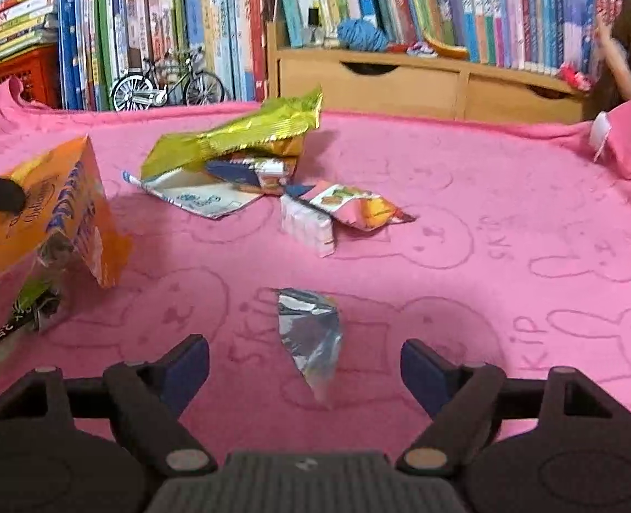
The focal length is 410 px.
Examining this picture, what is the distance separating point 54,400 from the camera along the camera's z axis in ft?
0.215

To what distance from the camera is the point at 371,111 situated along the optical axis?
489 millimetres

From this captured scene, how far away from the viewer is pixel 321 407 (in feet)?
0.514

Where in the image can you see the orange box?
(55, 235)

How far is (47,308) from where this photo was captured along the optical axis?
0.187 meters

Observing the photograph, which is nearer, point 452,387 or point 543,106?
point 452,387

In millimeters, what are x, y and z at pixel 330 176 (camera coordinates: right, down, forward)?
(12, -66, 331)

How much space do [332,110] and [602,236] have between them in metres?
0.352

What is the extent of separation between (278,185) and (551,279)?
0.188 meters

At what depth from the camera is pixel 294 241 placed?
252 mm

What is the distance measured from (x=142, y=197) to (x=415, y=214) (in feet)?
0.685

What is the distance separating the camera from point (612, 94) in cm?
35.0

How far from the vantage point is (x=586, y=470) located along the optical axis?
0.047 meters

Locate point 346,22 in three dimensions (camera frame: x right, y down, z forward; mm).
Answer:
(41, -299, 461)

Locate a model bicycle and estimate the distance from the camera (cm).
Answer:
(170, 80), 52.4 cm

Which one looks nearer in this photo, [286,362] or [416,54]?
[286,362]

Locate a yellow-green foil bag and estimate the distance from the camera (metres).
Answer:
[235,135], 0.255 metres

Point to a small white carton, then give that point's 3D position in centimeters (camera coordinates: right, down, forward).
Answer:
[306, 226], at (-0.5, -1.8, 23.7)

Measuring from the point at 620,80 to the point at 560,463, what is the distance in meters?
0.471

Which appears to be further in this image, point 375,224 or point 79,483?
point 375,224

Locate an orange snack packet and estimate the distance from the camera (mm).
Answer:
(357, 209), 240 mm

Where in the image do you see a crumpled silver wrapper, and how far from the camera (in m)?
(309,333), 0.184 m

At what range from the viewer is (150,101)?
1.701ft
